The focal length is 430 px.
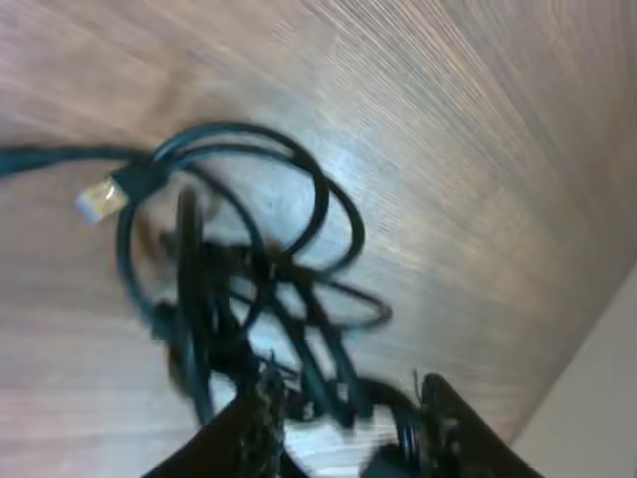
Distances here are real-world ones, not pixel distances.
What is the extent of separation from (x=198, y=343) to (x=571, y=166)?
0.405 metres

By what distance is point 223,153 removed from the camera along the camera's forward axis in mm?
215

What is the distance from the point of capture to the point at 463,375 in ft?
1.658

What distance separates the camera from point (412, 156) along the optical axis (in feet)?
0.943

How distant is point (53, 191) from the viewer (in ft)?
0.606

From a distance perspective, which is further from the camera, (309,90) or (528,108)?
(528,108)

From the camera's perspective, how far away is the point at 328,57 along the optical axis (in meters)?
0.222

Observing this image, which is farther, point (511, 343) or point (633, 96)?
point (511, 343)

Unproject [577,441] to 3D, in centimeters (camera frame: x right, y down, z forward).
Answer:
(46.1, 36.1, 71.9)

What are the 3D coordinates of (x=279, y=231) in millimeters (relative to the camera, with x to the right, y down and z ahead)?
(-22, -4, 256)

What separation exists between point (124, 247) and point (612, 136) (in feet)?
1.599

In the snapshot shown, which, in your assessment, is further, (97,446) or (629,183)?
(629,183)

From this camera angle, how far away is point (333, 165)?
0.838 feet

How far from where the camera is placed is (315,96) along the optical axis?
0.228 m

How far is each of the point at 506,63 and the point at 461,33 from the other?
57mm

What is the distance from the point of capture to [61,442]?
243 millimetres

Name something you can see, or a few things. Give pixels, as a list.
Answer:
- cables [251, 278]

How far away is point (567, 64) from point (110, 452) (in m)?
0.431
